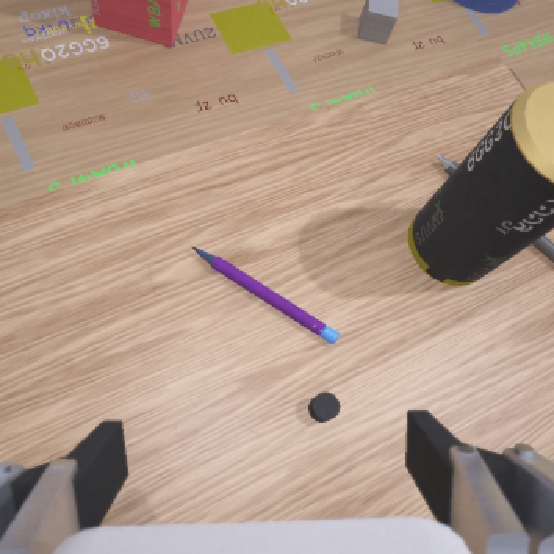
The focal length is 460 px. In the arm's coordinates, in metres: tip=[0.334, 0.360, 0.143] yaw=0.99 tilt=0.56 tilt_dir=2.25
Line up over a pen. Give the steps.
Pen: pixel (269, 296)
Where the gripper would land: (232, 458)
Offset right in the image ~ 0.024 m
Offset up in the image ~ 0.100 m
Image right, in the arm's axes = (cos(yaw), sin(yaw)) = (cos(0.99), sin(0.99)) = (0.549, 0.836)
Image up, in the arm's axes = (-sin(yaw), cos(yaw)) = (-0.836, 0.549)
Move = offset right * image right + offset up * image up = 0.024 * (0.549, 0.836) + 0.100 * (-0.836, 0.549) = (-0.070, 0.075) m
Goal = tip + move = (0.334, 0.360) + (-0.070, 0.075) = (0.264, 0.435) m
Distance to move = sqrt((-0.070)**2 + 0.075**2) = 0.103 m
Lined up before the move (within 0.02 m)? 0.103 >= 0.02, so no
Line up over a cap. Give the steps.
Cap: pixel (324, 407)
Where the gripper would land: (232, 458)
Offset right in the image ~ 0.056 m
Offset up in the image ~ 0.028 m
Image right, in the arm's axes = (cos(yaw), sin(yaw)) = (cos(0.99), sin(0.99)) = (0.549, 0.836)
Image up, in the arm's axes = (-sin(yaw), cos(yaw)) = (-0.836, 0.549)
Move = offset right * image right + offset up * image up = 0.056 * (0.549, 0.836) + 0.028 * (-0.836, 0.549) = (0.007, 0.062) m
Goal = tip + move = (0.334, 0.360) + (0.007, 0.062) = (0.341, 0.422) m
Distance to move = sqrt(0.007**2 + 0.062**2) = 0.062 m
Lined up before the move (within 0.02 m)? 0.062 >= 0.02, so no
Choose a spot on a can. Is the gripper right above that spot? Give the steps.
Can: pixel (520, 182)
Where the gripper would land: (232, 458)
Offset right in the image ~ 0.136 m
Offset up in the image ~ 0.126 m
Image right, in the arm's axes = (cos(yaw), sin(yaw)) = (cos(0.99), sin(0.99)) = (0.549, 0.836)
Image up, in the arm's axes = (-sin(yaw), cos(yaw)) = (-0.836, 0.549)
Move = offset right * image right + offset up * image up = 0.136 * (0.549, 0.836) + 0.126 * (-0.836, 0.549) = (-0.031, 0.183) m
Goal = tip + move = (0.334, 0.360) + (-0.031, 0.183) = (0.303, 0.543) m
Distance to move = sqrt((-0.031)**2 + 0.183**2) = 0.186 m
Lined up (within 0.02 m)? 0.186 >= 0.02, so no
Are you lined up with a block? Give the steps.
Block: pixel (377, 17)
Where the gripper would land: (232, 458)
Offset right in the image ~ 0.118 m
Offset up in the image ~ 0.338 m
Image right, in the arm's axes = (cos(yaw), sin(yaw)) = (cos(0.99), sin(0.99)) = (0.549, 0.836)
Image up, in the arm's axes = (-sin(yaw), cos(yaw)) = (-0.836, 0.549)
Move = offset right * image right + offset up * image up = 0.118 * (0.549, 0.836) + 0.338 * (-0.836, 0.549) = (-0.218, 0.284) m
Goal = tip + move = (0.334, 0.360) + (-0.218, 0.284) = (0.116, 0.644) m
Distance to move = sqrt((-0.218)**2 + 0.284**2) = 0.358 m
Lined up (within 0.02 m)? 0.358 >= 0.02, so no
